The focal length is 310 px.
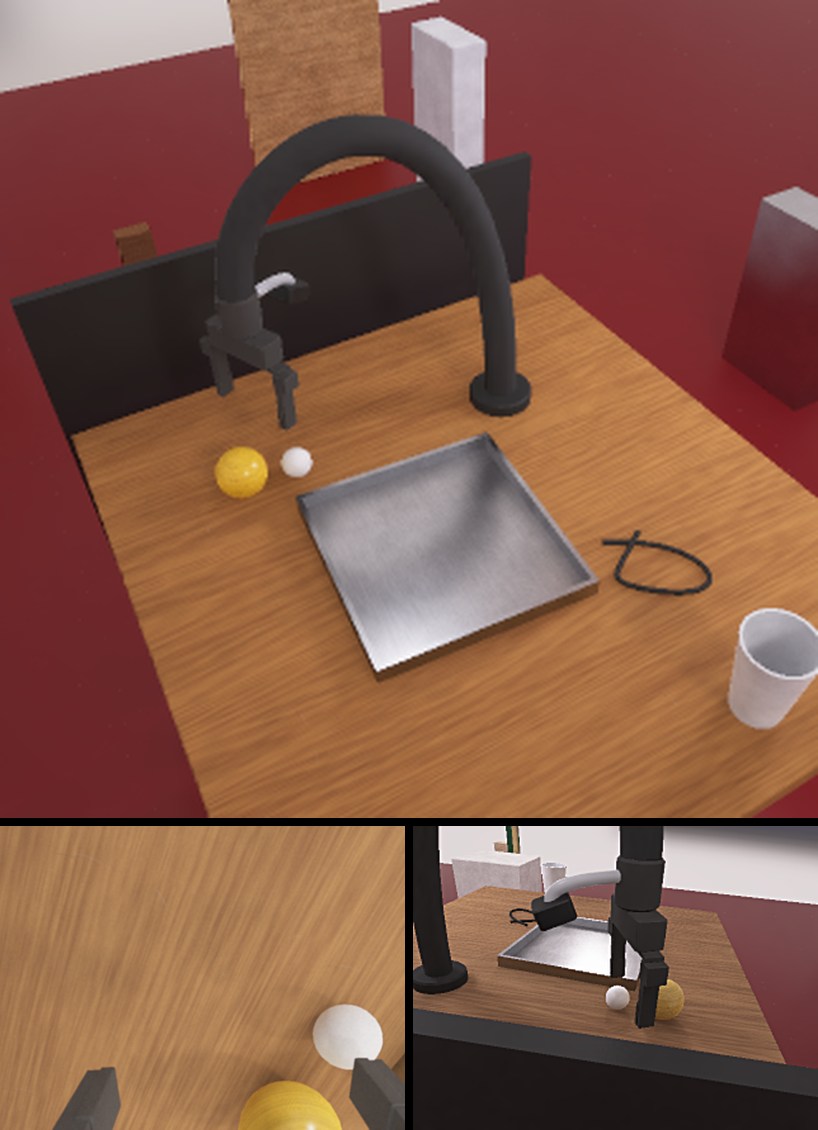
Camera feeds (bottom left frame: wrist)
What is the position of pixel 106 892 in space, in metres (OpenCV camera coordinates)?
(-0.056, -0.049, 0.183)

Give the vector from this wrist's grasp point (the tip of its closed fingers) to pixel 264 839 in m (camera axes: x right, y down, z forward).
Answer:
(0.020, -0.125, 0.030)

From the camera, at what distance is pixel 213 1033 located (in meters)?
0.216

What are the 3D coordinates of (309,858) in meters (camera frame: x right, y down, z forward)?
(0.061, -0.068, 0.176)

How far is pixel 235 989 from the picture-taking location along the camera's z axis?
20.4cm

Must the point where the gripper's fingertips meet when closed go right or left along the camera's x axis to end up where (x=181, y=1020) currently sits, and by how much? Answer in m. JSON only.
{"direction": "left", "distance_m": 0.030}

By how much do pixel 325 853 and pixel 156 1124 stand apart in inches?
8.84

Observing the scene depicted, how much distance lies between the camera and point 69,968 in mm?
199

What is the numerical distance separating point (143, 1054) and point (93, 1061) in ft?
0.120

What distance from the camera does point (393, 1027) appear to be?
0.702 ft

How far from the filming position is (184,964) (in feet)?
0.650

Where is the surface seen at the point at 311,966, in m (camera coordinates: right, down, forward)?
(0.071, -0.007, 0.198)

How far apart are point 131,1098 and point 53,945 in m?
0.124

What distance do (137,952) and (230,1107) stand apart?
0.138m

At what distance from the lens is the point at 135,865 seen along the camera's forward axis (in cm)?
17.8

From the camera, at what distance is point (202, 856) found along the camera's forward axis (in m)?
0.175

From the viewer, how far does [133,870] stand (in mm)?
178

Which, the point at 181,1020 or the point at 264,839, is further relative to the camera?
the point at 181,1020

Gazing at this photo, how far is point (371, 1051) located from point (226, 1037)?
90 millimetres

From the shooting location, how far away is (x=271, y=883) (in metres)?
0.181

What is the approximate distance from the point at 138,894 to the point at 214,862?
0.047m
